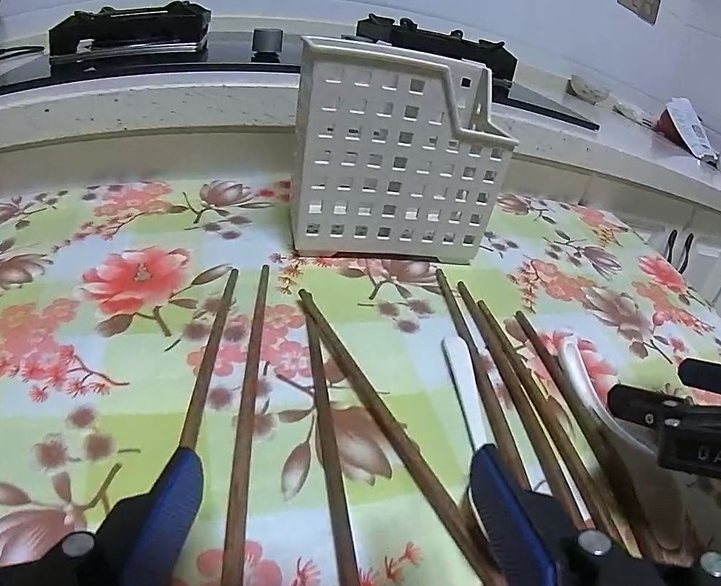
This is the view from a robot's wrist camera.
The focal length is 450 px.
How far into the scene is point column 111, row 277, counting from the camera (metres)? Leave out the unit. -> 0.267
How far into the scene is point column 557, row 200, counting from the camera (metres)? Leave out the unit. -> 0.545
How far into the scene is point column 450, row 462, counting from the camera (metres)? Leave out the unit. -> 0.199
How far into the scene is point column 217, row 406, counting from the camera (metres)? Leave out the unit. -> 0.202
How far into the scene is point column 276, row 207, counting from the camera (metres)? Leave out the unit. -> 0.377
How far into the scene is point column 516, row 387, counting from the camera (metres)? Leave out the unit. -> 0.243
